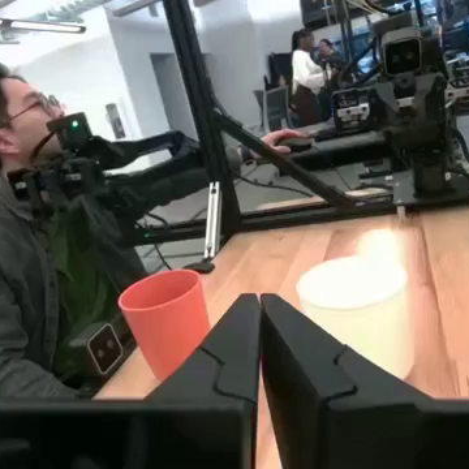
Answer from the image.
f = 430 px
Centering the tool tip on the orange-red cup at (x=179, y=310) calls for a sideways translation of 4.9 cm left.
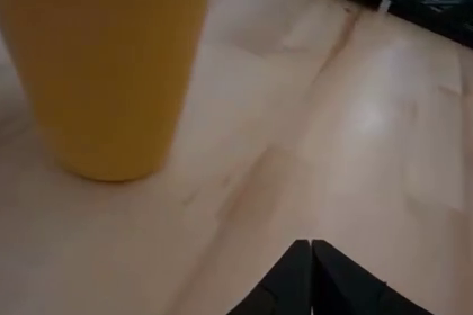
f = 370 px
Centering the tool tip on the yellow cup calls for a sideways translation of 7.0 cm left.
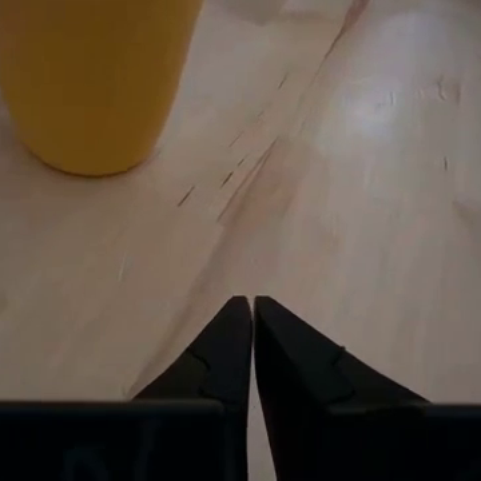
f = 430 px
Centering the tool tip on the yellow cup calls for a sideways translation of 4.9 cm left.
